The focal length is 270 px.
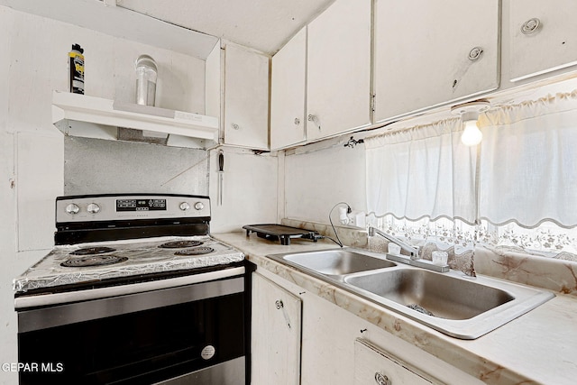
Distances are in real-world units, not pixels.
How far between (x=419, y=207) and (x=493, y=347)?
794 millimetres

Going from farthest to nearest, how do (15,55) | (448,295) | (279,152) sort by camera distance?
1. (279,152)
2. (15,55)
3. (448,295)

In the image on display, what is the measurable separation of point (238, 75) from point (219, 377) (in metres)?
1.72

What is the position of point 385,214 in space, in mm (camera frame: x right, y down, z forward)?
(506, 113, 1400)

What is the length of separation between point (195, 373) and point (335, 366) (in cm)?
73

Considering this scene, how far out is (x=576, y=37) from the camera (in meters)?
0.59

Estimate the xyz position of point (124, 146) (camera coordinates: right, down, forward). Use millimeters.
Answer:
(-1022, -287, 1676)

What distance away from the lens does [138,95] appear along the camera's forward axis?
1551mm

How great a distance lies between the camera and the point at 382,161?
1.43 metres

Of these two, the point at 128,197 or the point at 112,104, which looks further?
the point at 128,197

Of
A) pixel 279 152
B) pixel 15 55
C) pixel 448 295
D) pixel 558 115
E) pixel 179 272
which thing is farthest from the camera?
pixel 279 152

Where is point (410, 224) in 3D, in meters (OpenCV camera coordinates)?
(0.60, 0.15, 1.31)

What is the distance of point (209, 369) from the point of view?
125 cm

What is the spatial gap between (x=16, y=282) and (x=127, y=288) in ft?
1.12

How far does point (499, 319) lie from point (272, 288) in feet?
2.67

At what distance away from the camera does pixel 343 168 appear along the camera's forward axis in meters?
1.65

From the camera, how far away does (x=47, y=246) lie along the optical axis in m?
1.45

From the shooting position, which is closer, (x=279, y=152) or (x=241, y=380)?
(x=241, y=380)

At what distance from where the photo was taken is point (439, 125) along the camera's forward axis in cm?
118

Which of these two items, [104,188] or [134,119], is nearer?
[134,119]

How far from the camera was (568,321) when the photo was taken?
25.5 inches

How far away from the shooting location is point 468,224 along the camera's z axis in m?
1.08

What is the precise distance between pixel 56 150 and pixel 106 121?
46 centimetres
